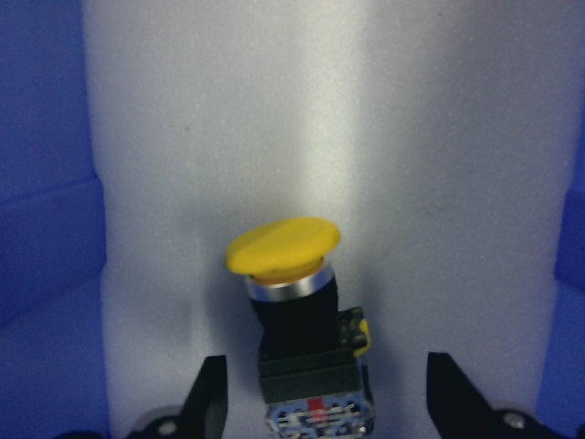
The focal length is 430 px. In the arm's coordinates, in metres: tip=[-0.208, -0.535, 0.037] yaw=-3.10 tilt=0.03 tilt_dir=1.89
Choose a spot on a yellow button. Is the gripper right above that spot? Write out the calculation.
Yellow button: pixel (281, 251)
Going straight down, the gripper lands at: (325, 372)
Offset right in the image ≈ -0.015 m
Offset up in the image ≈ 0.052 m
Image right, in the arm's axes = (cos(yaw), sin(yaw)) = (cos(-3.10), sin(-3.10)) = (-0.999, -0.042)
Image up, in the arm's axes = (-sin(yaw), cos(yaw)) = (0.042, -0.999)
Move = offset right × image right + offset up × image up = -0.015 × (-0.999, -0.042) + 0.052 × (0.042, -0.999) = (0.017, -0.051) m
New position = tip + move = (-0.208, -0.535) + (0.017, -0.051) = (-0.191, -0.586) m
Distance to move = √(0.017² + (-0.051)²) = 0.054 m
Lined up (within 0.02 m)? 0.054 ≥ 0.02, so no
